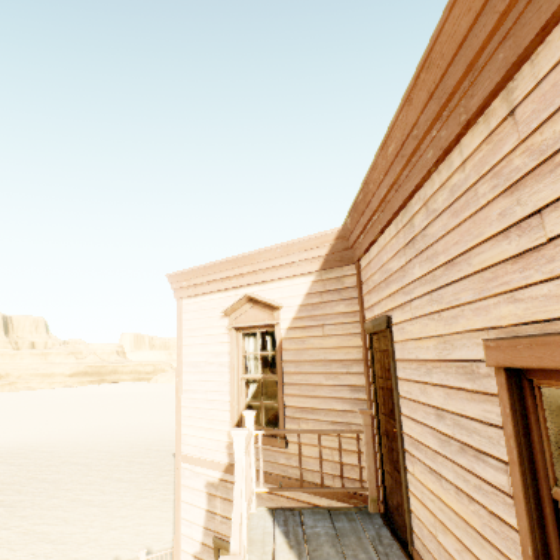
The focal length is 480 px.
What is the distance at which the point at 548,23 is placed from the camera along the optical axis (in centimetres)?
184

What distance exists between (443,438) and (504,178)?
199 centimetres

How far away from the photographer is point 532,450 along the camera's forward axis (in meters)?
2.44

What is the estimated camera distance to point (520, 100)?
217 centimetres

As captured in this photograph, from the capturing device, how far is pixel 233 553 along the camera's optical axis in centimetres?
379

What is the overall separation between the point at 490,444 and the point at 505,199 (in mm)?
1338

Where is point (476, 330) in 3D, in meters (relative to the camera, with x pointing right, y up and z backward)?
(1.10, -0.27, -2.86)

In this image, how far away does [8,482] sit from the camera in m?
22.3

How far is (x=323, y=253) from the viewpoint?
688 centimetres

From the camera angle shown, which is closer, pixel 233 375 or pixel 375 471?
pixel 375 471

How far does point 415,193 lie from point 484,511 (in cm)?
216

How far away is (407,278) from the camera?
419 cm

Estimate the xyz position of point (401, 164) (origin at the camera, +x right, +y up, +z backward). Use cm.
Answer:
(93, 92, -372)

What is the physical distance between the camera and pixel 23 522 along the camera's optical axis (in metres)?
16.7

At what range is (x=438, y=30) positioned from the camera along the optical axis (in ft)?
8.30

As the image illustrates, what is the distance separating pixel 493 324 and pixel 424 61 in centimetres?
155

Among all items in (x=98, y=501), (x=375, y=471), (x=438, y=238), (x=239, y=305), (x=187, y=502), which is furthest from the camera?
(x=98, y=501)

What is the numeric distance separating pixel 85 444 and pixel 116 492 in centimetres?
1331

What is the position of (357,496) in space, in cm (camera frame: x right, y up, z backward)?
(92, -267, -632)

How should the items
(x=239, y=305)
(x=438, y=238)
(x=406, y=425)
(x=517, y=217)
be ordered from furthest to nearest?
(x=239, y=305)
(x=406, y=425)
(x=438, y=238)
(x=517, y=217)

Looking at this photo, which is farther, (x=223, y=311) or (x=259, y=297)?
(x=223, y=311)

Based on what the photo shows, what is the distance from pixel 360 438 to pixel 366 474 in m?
0.44

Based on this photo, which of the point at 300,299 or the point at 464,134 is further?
the point at 300,299
